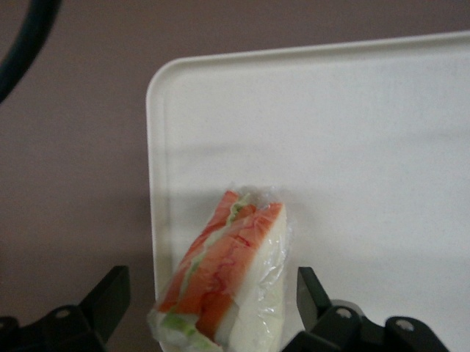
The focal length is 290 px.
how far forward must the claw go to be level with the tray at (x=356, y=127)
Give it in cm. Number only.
6.5
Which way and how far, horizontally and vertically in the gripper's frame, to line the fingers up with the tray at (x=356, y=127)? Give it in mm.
right by 103; up by 82
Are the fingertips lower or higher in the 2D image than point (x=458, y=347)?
higher
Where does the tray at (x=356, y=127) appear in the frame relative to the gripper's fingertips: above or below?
above
